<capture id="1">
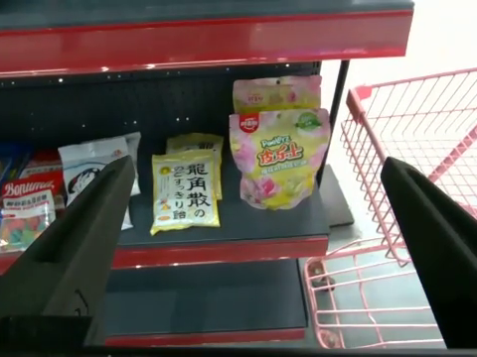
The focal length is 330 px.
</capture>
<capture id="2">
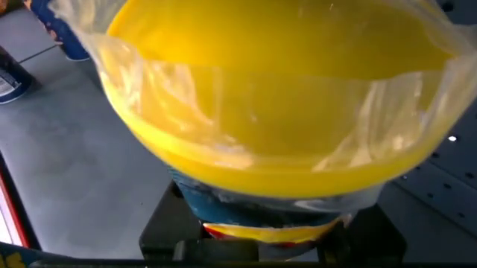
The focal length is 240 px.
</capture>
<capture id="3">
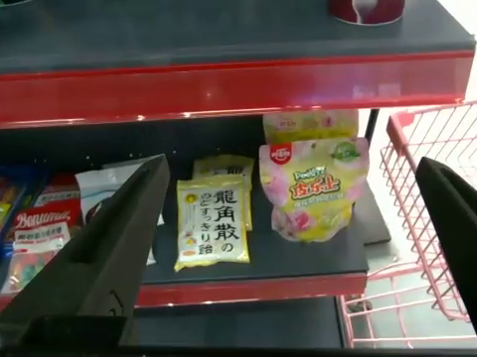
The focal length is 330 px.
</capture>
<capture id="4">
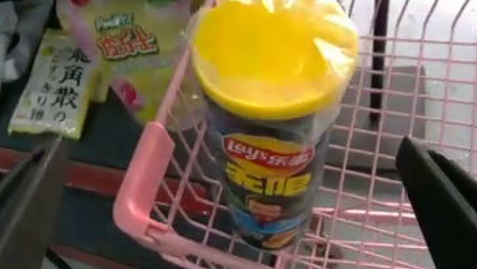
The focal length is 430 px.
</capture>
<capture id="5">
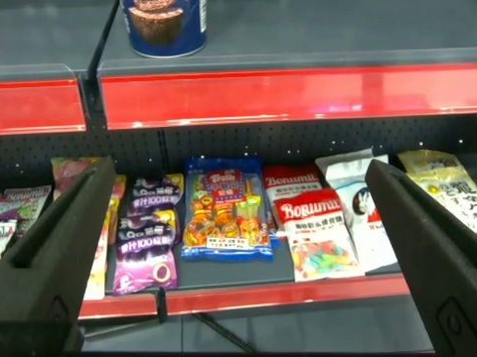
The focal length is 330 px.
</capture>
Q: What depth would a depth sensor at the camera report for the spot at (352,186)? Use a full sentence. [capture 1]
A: The spot at (352,186) appears at a camera distance of 126.9 centimeters.
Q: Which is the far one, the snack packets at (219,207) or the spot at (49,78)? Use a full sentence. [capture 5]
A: Out of the snack packets at (219,207) and the spot at (49,78), the one further from the camera is the snack packets at (219,207).
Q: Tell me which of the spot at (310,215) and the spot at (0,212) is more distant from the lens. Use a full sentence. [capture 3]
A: Of the spot at (310,215) and the spot at (0,212), the one farther from the camera is the spot at (0,212).
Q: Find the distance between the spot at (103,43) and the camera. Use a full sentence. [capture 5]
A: Measured from the camera, the spot at (103,43) is 29.0 centimeters away.
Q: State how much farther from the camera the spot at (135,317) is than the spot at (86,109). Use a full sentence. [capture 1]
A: The distance from the camera to the spot at (135,317) exceeds that to the spot at (86,109) by 19.1 centimeters.
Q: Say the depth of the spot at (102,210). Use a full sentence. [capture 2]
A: Looking through the camera, the spot at (102,210) is about 24.7 centimeters away.
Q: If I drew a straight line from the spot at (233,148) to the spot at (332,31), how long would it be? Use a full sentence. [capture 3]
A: In the real scene, the spot at (233,148) and the spot at (332,31) are separated by 47.8 centimeters, point to point.
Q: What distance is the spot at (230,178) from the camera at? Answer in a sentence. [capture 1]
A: The camera's distance to the spot at (230,178) comes out to 70.1 centimeters.
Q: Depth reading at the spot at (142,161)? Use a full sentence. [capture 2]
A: The camera is separated from the spot at (142,161) by 27.7 centimeters.
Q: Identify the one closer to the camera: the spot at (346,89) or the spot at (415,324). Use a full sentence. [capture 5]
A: The spot at (346,89) and the spot at (415,324) differ in depth, and the closer of them is the spot at (346,89).
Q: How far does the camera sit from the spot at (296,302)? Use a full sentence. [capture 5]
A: Relative to the camera, the spot at (296,302) sits at a depth of 57.2 centimeters.
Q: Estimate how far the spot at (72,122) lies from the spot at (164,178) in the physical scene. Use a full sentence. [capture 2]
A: The 3D distance between the spot at (164,178) and the spot at (72,122) comes to 15.7 centimeters.
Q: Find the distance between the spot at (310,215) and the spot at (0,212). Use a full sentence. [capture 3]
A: The distance from the spot at (310,215) to the spot at (0,212) is 59.3 centimeters.
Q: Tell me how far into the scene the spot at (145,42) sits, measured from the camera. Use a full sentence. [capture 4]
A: Looking through the camera, the spot at (145,42) is about 45.8 centimeters away.
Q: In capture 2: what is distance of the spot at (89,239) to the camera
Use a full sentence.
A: The distance between the lens and the spot at (89,239) is 23.1 centimeters.
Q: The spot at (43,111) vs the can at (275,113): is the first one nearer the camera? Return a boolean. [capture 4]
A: False
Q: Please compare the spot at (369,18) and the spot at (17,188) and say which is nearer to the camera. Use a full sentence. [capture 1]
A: From the camera's viewpoint, the closer of the spot at (369,18) and the spot at (17,188) is the spot at (369,18).
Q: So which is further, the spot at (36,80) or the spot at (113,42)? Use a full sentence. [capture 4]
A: Between the spot at (36,80) and the spot at (113,42), the more distant from the lens is the spot at (36,80).
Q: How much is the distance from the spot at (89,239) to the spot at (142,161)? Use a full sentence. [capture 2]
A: The spot at (89,239) and the spot at (142,161) are 8.8 centimeters apart.
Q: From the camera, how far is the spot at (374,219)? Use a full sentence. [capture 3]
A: The picture puts the spot at (374,219) at a depth of 112.7 centimeters.
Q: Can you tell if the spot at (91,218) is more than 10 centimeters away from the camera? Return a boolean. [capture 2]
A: True
